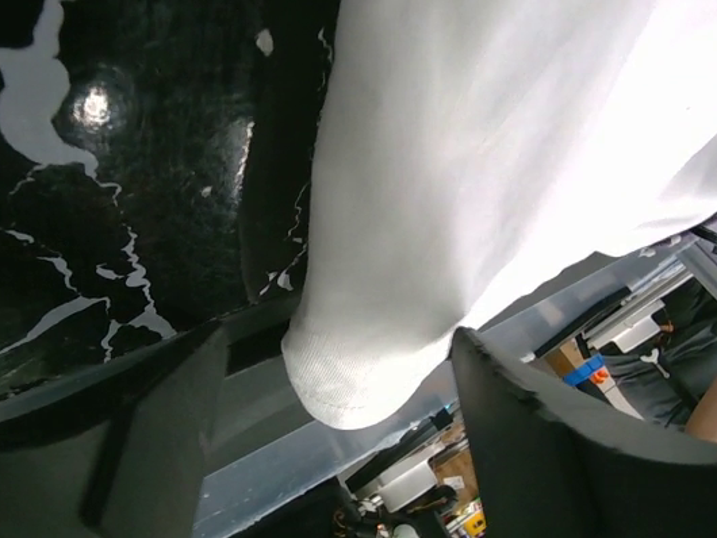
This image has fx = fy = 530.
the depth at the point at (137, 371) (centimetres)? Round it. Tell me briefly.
The point at (137, 371) appears at a camera distance of 10 centimetres.

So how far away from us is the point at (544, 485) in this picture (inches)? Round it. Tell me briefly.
The depth of the point at (544, 485) is 3 inches.

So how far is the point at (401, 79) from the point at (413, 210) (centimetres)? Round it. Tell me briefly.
Going straight from the point at (401, 79) to the point at (413, 210) covers 3 centimetres.

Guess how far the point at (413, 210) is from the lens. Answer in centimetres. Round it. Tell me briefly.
Seen from the camera, the point at (413, 210) lies at a depth of 10 centimetres.

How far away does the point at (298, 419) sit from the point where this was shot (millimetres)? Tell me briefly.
The distance from the camera to the point at (298, 419) is 277 millimetres.

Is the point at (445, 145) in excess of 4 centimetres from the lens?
Yes

